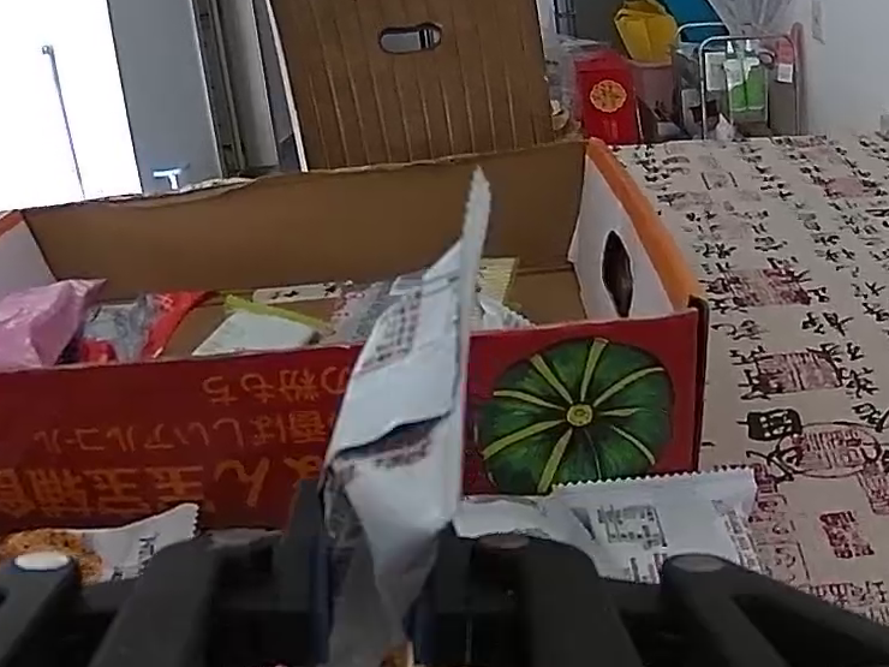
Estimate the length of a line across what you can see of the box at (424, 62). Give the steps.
Actual span: about 37.2 cm
Opposite edges: (285, 79), (543, 48)
Span in pixels = sqrt((543 - 285)^2 + (79 - 48)^2) = 260 px
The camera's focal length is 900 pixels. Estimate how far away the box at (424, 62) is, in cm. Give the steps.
Distance = focal length * actual span / span in pixels = 900 * 37.2 / 260 = 128.8 cm
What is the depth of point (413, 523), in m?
0.110
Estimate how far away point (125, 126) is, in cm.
282.1
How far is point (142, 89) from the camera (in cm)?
294.6
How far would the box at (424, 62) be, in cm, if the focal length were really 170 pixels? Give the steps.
Distance = focal length * actual span / span in pixels = 170 * 37.2 / 260 = 24.3 cm
